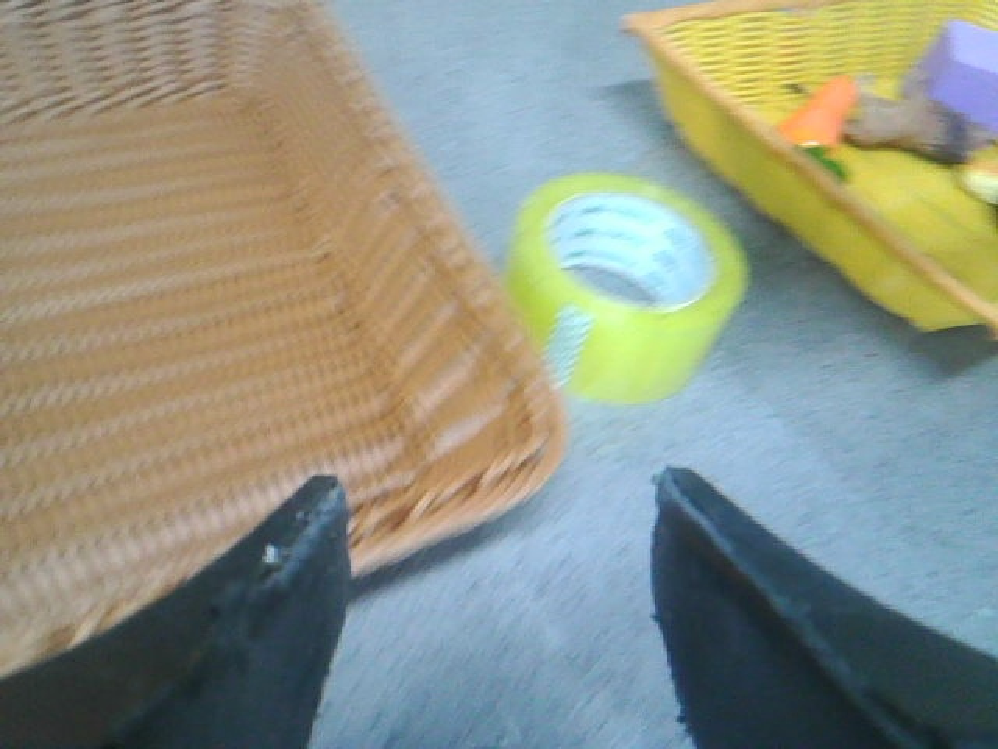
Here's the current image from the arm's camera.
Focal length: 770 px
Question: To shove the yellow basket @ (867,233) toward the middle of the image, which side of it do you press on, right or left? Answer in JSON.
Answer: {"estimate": "right"}

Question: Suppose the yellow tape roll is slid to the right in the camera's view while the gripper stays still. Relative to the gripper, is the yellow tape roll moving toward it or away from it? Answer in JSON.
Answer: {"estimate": "away from it"}

